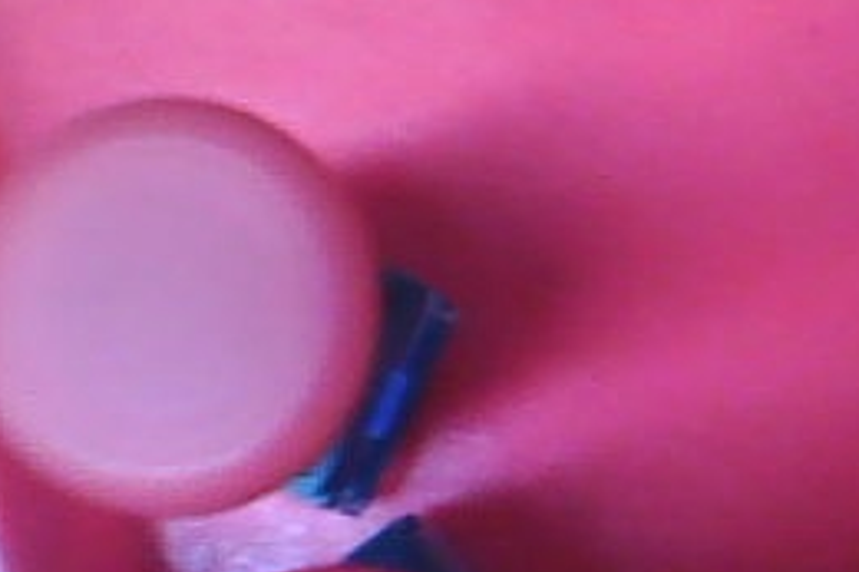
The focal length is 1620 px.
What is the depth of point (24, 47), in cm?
22.4
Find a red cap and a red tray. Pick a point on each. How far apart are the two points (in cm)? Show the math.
Red cap: at (173, 272), depth ≈ 14.2 cm
Red tray: at (857, 34), depth ≈ 21.1 cm
Gap in the image plane ≈ 8.8 cm
Depth gap = 21.1 - 14.2 = 6.9 cm
Straight-line distance = √(gap in the image plane² + depth gap²) = √(8.8² + 6.9²) = 11.2 cm
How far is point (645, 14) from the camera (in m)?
0.215
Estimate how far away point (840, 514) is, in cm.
20.8
